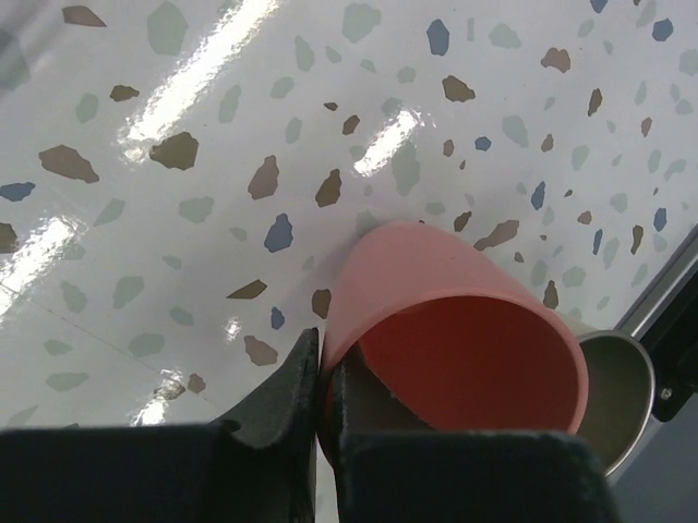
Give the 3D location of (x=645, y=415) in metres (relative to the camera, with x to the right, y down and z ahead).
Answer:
(0.129, 0.067, 0.187)

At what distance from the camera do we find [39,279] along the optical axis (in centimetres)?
17.4

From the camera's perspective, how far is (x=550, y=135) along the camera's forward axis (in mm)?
237

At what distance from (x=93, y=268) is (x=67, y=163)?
0.044m

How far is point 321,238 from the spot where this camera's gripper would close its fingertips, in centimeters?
7.2

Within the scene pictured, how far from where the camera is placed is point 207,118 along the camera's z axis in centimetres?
18.0

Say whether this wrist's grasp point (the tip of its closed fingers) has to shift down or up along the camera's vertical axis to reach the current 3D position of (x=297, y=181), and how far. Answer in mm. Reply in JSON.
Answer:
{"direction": "up", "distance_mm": 63}

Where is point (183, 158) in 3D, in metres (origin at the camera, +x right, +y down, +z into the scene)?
(-0.073, -0.045, 0.180)

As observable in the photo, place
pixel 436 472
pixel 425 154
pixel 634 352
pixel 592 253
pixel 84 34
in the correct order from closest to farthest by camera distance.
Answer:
1. pixel 436 472
2. pixel 84 34
3. pixel 634 352
4. pixel 425 154
5. pixel 592 253

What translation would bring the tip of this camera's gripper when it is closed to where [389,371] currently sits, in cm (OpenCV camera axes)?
(2.3, 2.1, 3.5)

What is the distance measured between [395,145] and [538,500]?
19.4cm

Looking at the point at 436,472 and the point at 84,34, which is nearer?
the point at 436,472

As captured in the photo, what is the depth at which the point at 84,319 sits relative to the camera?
0.600 ft

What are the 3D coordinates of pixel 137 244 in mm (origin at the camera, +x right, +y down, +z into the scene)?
(-94, -9, 183)

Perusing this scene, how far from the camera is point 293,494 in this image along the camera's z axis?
2.06 inches

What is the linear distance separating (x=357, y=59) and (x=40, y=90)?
12.8 cm

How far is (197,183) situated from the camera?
185 millimetres

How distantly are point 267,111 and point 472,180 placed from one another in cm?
11.2

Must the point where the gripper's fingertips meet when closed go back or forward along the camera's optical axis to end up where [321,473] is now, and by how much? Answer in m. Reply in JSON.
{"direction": "back", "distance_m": 0.102}

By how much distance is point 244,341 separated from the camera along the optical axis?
20.8 centimetres

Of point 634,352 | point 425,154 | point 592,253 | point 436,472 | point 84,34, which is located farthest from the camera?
point 592,253

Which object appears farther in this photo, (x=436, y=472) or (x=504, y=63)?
(x=504, y=63)

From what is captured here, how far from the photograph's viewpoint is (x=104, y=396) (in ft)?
0.634

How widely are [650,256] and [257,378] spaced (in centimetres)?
26.7

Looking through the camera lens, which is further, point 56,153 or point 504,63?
point 504,63

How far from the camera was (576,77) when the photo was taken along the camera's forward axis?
0.233m

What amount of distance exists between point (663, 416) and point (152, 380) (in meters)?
0.350
